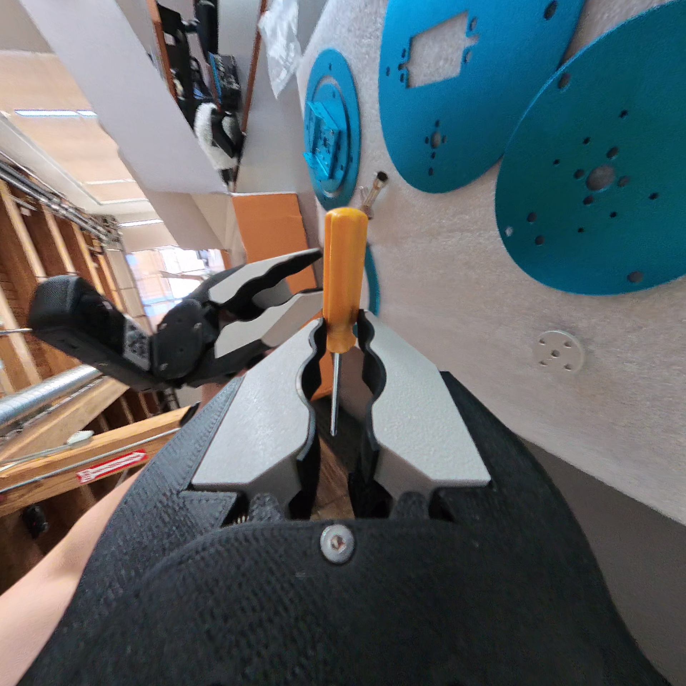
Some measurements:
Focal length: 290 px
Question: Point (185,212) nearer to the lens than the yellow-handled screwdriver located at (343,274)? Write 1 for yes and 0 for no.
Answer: 0

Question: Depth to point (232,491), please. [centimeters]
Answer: 6.2 cm

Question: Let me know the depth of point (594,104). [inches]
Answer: 3.7 in

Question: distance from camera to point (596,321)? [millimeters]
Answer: 113 mm

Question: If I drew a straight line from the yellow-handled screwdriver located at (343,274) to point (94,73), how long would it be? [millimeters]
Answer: 394 mm

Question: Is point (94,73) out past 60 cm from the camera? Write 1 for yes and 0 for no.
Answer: 0

